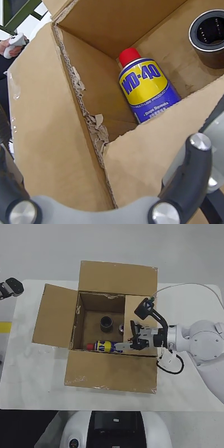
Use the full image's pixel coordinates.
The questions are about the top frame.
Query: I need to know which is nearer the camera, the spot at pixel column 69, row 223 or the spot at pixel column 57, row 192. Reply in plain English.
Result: Weighing the spot at pixel column 69, row 223 against the spot at pixel column 57, row 192 for camera distance, the nearer is the spot at pixel column 69, row 223.
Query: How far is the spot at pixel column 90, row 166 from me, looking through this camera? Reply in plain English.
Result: The picture puts the spot at pixel column 90, row 166 at a depth of 6.6 inches.
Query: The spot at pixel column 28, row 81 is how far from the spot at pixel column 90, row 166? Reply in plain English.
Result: The actual distance between the spot at pixel column 90, row 166 and the spot at pixel column 28, row 81 is close to 5.7 inches.
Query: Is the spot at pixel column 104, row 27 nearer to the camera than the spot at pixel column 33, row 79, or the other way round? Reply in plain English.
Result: Of the two, the spot at pixel column 33, row 79 and the spot at pixel column 104, row 27, the one nearest the camera is the spot at pixel column 33, row 79.
